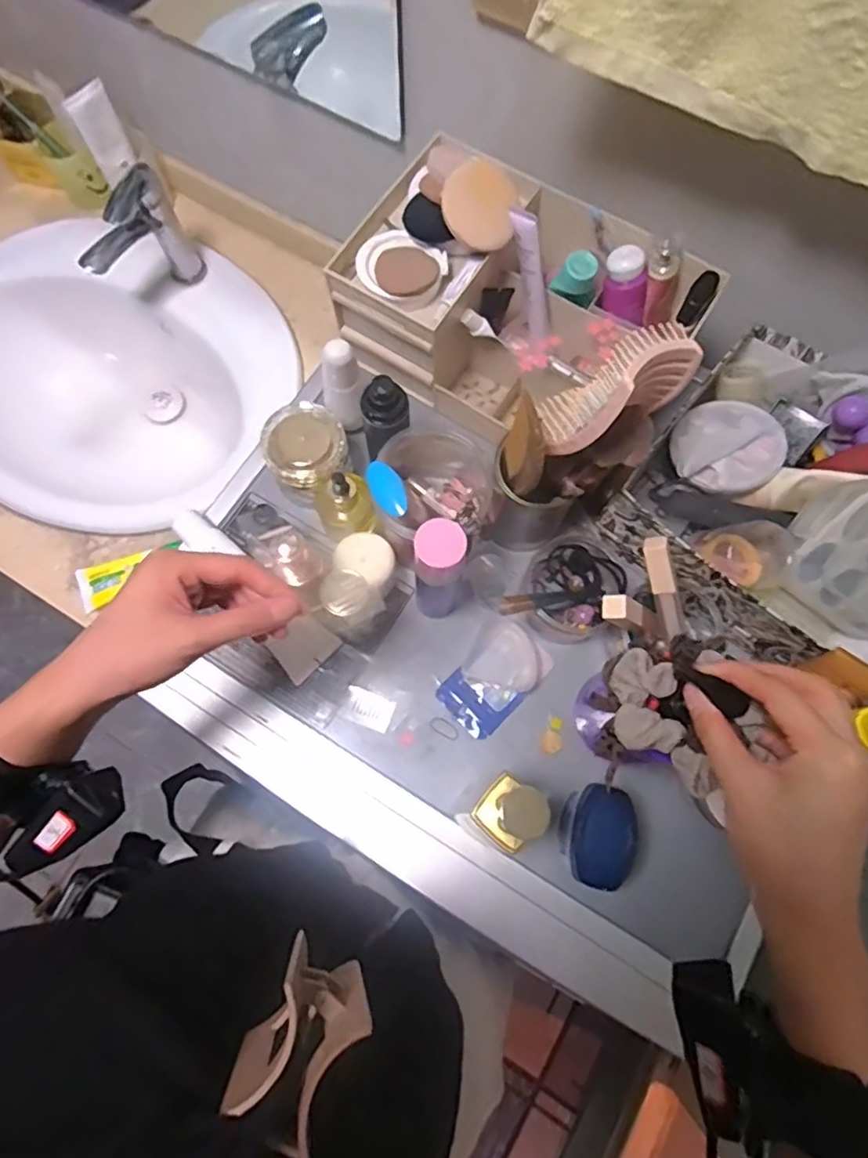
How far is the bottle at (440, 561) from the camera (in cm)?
49.2
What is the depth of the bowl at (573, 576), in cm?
55.1
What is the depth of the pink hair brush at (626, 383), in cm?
39.8
